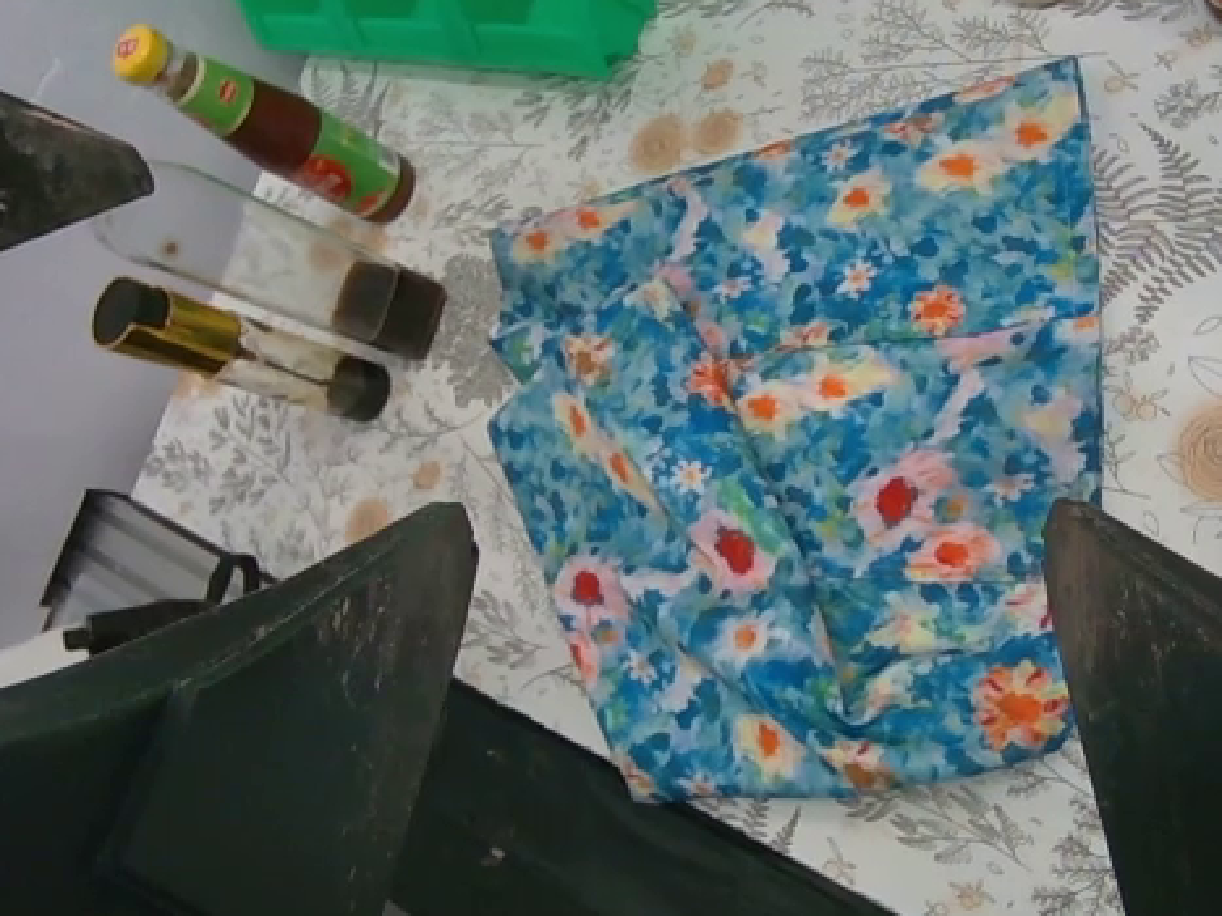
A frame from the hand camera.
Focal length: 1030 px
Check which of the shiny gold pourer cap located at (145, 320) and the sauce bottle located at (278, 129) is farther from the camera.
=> The sauce bottle.
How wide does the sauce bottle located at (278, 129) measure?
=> 4.5 cm.
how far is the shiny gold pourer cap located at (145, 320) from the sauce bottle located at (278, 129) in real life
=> 15.6 cm.
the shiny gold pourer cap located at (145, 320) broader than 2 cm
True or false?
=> True.
